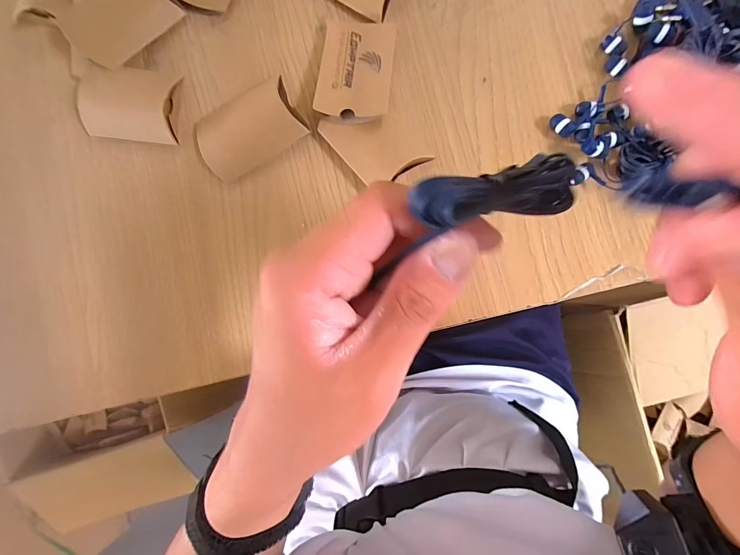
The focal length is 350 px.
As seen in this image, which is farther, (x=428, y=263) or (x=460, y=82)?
(x=460, y=82)

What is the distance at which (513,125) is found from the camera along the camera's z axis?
0.920ft

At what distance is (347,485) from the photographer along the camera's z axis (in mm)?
373

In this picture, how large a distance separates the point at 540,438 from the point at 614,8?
410 mm

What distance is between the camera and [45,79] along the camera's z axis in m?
0.314

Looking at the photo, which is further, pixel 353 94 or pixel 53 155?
pixel 53 155

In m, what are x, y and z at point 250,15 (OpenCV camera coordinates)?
(-0.103, -0.227, 0.301)

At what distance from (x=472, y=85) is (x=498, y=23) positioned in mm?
56

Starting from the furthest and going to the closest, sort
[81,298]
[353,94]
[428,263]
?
[81,298]
[353,94]
[428,263]

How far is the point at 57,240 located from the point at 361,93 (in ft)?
0.940

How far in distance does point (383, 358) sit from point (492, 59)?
0.925 feet

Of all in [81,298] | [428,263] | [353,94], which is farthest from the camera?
[81,298]

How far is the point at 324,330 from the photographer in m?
0.114

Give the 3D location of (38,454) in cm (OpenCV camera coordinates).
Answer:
(-76.5, 40.8, 80.0)

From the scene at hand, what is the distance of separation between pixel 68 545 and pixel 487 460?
1.098m

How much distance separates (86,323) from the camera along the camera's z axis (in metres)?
0.294

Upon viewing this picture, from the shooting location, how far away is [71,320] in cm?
29.6

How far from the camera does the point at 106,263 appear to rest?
0.985 ft

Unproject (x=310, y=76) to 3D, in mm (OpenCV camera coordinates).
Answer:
(-51, -171, 295)

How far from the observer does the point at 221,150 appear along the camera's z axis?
294 mm

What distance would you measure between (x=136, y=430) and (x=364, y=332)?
0.841m

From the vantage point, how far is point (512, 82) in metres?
0.282
